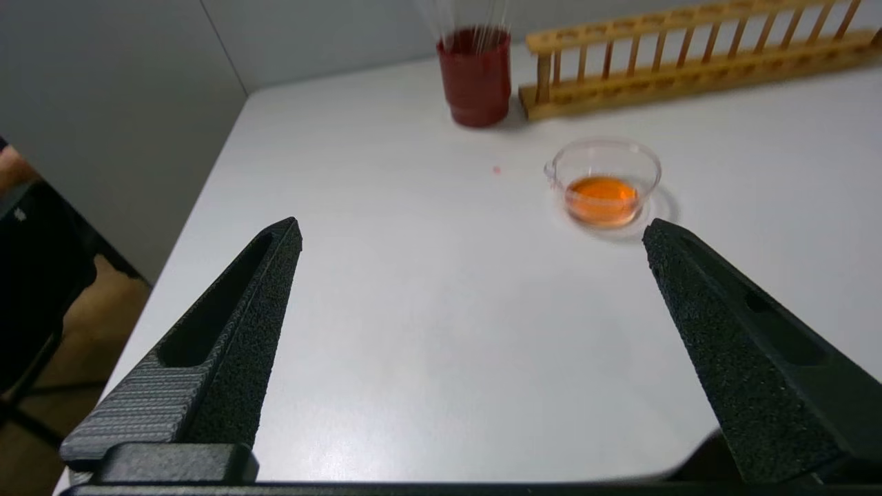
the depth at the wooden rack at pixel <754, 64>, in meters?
0.485 m or so.

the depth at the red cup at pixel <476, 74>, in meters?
0.468 m or so.

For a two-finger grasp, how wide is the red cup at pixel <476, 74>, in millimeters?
Maybe 74 mm.

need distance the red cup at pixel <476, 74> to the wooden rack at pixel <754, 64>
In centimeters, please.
About 31.0 cm apart.

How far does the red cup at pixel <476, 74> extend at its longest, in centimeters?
Roughly 11.0 cm at its longest.

